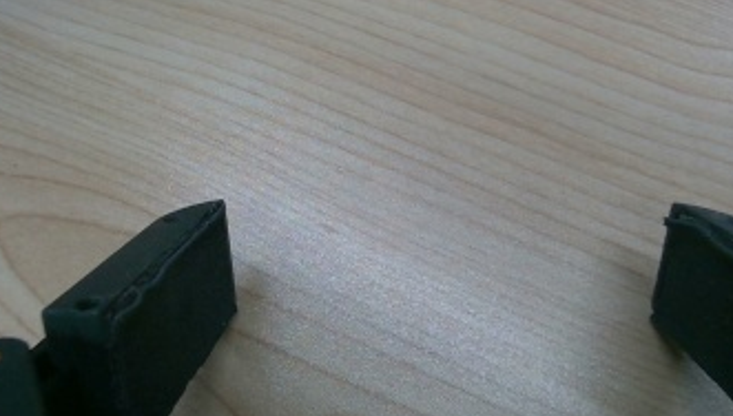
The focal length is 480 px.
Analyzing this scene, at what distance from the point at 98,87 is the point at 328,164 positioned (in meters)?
0.07

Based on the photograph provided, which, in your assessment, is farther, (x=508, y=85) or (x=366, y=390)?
(x=508, y=85)

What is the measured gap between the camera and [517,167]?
110mm

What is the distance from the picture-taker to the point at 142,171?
0.12m

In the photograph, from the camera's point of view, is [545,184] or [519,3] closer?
[545,184]

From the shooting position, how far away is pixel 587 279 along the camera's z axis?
0.320 feet

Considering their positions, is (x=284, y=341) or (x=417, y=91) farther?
(x=417, y=91)

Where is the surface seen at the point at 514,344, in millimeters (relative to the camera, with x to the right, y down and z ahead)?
(29, 27, 93)

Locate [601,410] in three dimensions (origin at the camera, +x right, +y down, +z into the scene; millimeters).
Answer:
(43, 37, 87)

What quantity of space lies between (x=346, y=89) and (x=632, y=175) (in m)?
0.07

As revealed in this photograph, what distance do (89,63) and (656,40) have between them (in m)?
0.15

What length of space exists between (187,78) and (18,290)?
6.2 centimetres

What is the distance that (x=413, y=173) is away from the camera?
0.365ft

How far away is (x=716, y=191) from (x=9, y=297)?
15.5cm

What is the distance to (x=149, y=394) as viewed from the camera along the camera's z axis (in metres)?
0.07

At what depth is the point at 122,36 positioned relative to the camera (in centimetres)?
13.7

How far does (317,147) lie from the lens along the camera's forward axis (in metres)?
0.12

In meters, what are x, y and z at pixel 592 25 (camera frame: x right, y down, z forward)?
(0.063, -0.051, 0.128)

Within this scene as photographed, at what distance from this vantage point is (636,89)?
118 millimetres

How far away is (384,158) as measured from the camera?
11.4 centimetres

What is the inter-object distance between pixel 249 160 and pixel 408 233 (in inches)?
1.66
